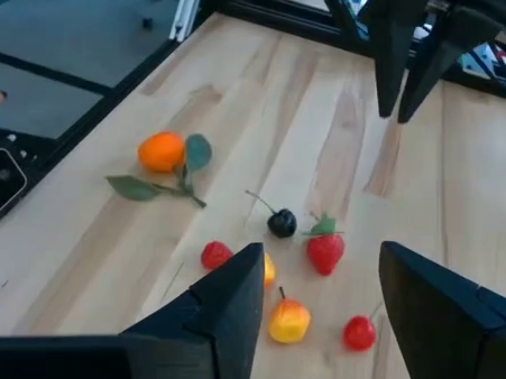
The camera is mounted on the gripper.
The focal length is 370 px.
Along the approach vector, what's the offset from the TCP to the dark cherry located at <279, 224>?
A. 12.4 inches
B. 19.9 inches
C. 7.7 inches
C
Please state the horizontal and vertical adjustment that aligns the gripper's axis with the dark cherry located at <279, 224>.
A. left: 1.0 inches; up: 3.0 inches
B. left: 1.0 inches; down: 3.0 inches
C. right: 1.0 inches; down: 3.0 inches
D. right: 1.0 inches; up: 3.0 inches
B
